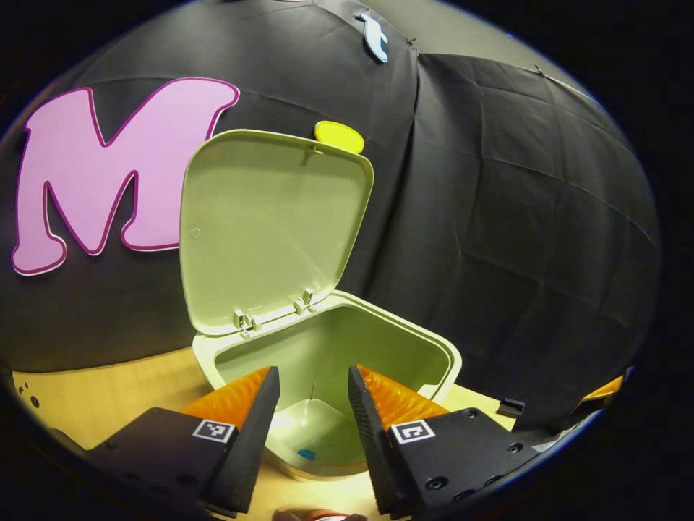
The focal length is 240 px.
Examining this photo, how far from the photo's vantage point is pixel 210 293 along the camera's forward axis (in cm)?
15.7

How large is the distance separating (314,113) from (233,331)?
1.445ft

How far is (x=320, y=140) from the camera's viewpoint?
39.5cm

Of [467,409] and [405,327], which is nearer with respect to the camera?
[467,409]

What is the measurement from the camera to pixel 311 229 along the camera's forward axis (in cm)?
21.0

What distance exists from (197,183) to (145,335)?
0.388 meters

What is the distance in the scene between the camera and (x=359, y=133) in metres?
0.487

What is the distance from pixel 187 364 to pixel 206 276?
15.54 inches

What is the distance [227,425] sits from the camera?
59 millimetres

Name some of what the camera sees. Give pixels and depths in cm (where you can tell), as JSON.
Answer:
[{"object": "light soft blue crumpled scrap", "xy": [306, 454]}, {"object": "pale green plastic bin", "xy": [440, 352], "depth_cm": 21.4}]

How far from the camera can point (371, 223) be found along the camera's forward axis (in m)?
0.702

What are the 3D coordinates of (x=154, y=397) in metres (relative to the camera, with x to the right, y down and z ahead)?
(-0.348, 0.300, 0.243)

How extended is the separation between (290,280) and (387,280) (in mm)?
663

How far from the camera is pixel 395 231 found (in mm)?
809

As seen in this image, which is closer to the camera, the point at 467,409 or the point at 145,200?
the point at 467,409

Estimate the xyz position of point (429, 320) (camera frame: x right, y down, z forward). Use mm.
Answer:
(301, 236, 765)

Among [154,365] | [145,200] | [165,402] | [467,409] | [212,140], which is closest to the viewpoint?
[467,409]

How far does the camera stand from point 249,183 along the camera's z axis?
0.458 ft
